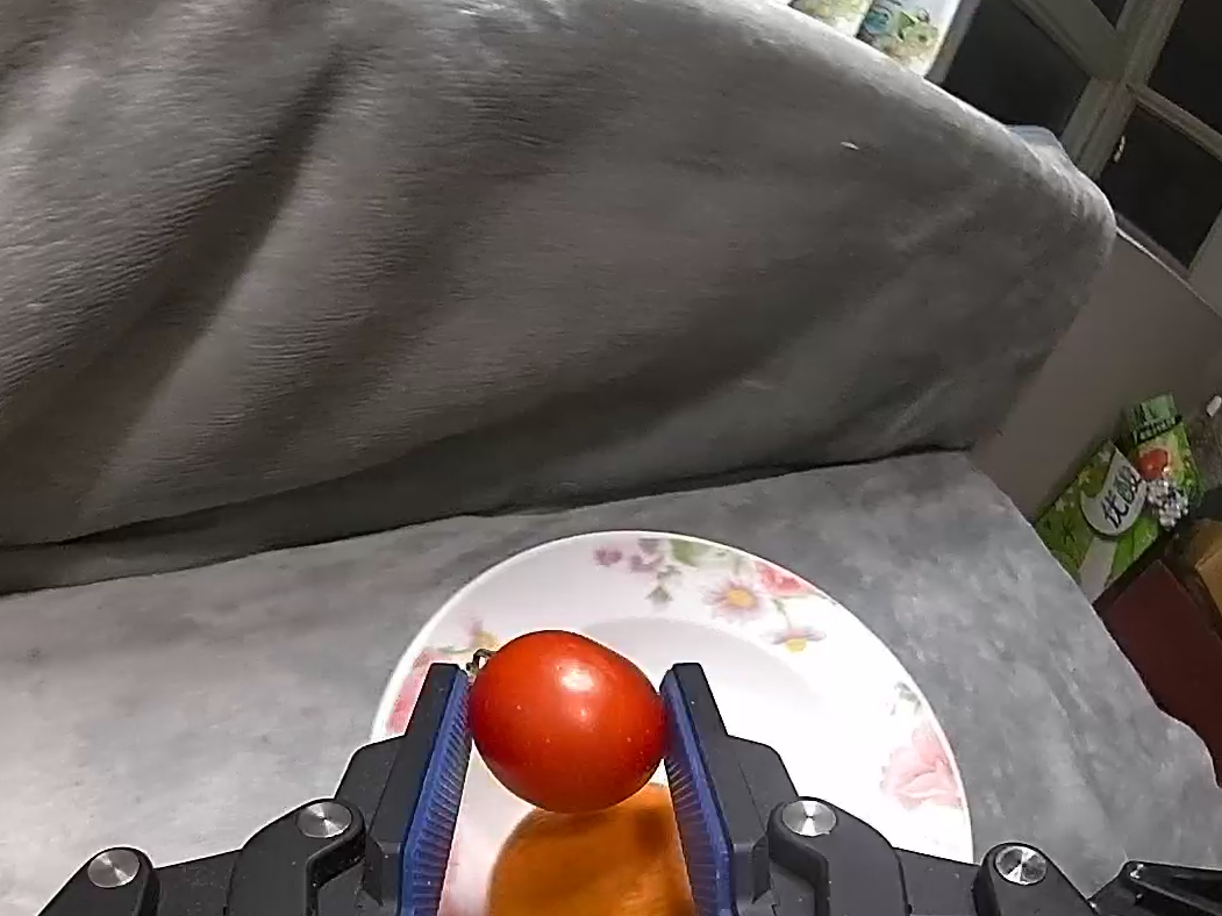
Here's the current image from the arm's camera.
the red tomato near x=564, y=716 broader than 1.9cm
Yes.
Can you tell me whether the plate or the red tomato near x=564, y=716 is closer to the camera?
The red tomato.
Camera distance of the grey blanket near x=176, y=213? No need to be exact.
13cm.
